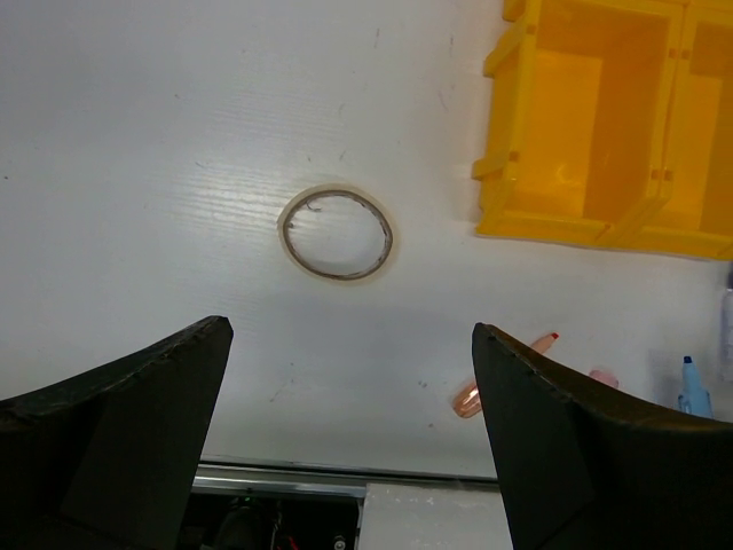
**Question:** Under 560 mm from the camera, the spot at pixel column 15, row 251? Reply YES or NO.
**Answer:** YES

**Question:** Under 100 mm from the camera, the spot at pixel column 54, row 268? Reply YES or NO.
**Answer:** NO

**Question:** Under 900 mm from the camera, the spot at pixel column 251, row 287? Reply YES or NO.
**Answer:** YES

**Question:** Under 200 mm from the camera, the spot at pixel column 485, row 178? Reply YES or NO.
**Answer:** NO

